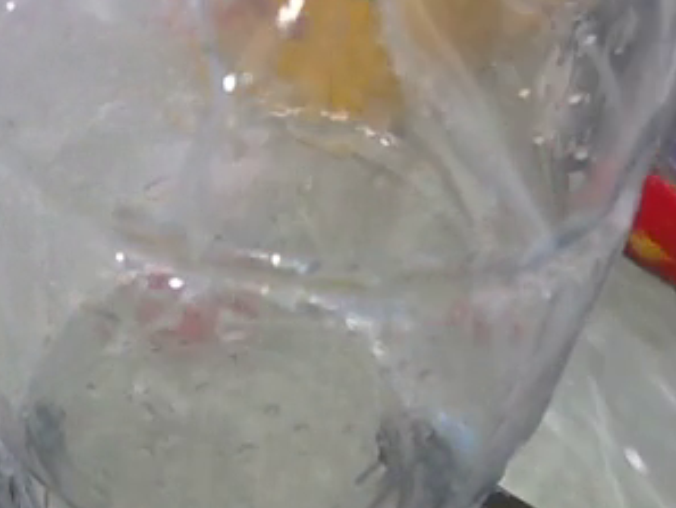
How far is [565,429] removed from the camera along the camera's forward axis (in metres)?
0.480

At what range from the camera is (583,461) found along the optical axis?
46.8cm

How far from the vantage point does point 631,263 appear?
571 millimetres

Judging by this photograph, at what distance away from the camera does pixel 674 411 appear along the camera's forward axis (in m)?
0.499

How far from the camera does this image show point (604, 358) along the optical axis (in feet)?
1.692

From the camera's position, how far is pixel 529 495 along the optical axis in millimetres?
449

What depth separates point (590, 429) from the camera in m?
0.483

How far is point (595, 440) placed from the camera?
478 millimetres
